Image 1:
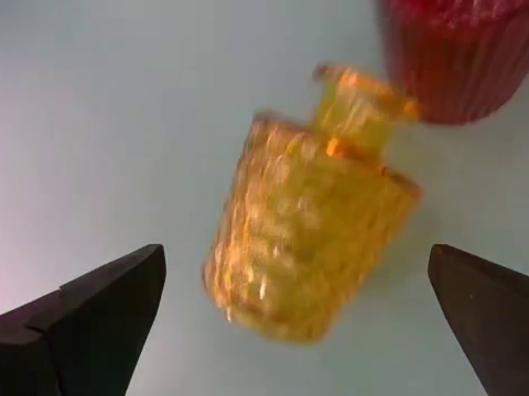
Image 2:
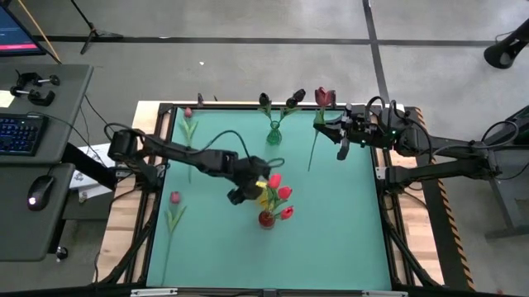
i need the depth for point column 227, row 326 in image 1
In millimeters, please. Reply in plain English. Judging by eye, point column 227, row 326 in image 1 is 200 mm from the camera.
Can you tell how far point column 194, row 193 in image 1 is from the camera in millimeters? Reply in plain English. Point column 194, row 193 in image 1 is at a depth of 216 mm.
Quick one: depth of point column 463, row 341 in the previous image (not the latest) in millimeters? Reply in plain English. The camera is separated from point column 463, row 341 in the previous image (not the latest) by 91 mm.
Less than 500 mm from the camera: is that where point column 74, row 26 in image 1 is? yes
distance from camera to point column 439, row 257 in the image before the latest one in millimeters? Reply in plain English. Point column 439, row 257 in the image before the latest one lies at roughly 101 mm from the camera.
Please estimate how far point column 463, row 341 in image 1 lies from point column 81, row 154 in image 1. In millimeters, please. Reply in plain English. In the real scene, point column 463, row 341 in image 1 and point column 81, row 154 in image 1 are separated by 255 mm, point to point.
